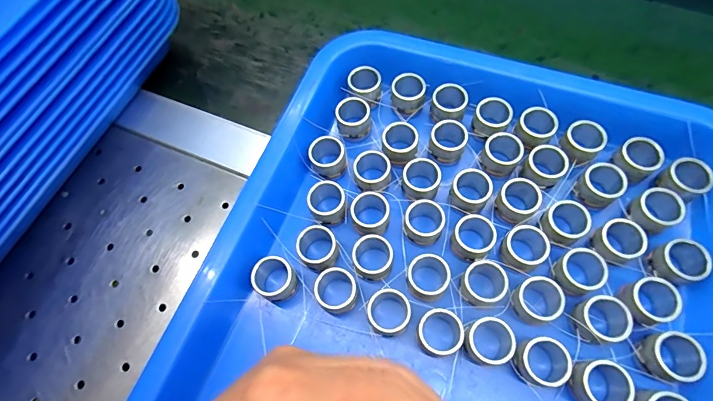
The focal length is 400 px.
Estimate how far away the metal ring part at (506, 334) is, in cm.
23.0
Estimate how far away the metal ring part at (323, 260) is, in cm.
25.9
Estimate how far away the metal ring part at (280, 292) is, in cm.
25.3
